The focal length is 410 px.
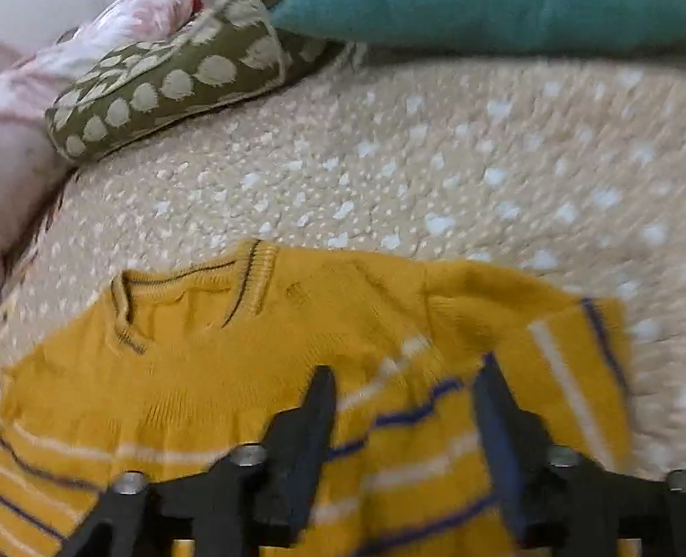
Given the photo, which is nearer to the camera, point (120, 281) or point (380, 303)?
point (380, 303)

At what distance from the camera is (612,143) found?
203 millimetres

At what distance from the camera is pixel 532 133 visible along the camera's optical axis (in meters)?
0.229

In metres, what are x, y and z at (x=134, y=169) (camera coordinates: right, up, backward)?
(-0.238, 0.118, -0.414)

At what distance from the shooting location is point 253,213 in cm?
28.2

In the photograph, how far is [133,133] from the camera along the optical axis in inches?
17.61

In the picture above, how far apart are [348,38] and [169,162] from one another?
0.212 m

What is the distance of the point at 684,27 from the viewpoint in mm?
196

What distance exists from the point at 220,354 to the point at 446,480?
12.0 cm

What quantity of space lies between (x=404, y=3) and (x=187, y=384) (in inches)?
11.64

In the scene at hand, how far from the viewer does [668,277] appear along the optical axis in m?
0.151

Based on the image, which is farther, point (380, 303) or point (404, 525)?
point (380, 303)

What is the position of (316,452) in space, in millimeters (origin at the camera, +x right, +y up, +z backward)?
(-7, -40, -91)

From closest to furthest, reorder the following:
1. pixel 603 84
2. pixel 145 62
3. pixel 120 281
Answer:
pixel 603 84 → pixel 120 281 → pixel 145 62

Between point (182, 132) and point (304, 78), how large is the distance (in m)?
0.150

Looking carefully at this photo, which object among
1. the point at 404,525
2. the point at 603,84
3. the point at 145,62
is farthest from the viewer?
the point at 145,62

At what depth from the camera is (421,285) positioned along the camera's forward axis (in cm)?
17.1

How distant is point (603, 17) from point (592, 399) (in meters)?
0.284

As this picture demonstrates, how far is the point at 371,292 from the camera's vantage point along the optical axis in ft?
0.588

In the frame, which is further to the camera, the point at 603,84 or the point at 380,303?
the point at 603,84

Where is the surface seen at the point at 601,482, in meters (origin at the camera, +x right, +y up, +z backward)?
(0.049, -0.042, -0.063)

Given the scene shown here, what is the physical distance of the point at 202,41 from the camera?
1.129 feet

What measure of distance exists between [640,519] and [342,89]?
0.349 m
